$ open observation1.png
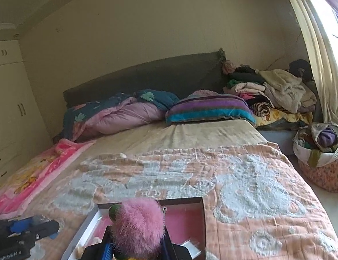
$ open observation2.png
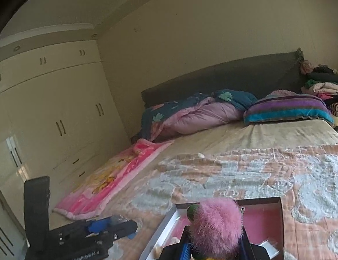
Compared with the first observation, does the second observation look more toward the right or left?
left
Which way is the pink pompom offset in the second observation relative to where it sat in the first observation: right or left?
right
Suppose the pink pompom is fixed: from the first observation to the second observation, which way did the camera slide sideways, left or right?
left
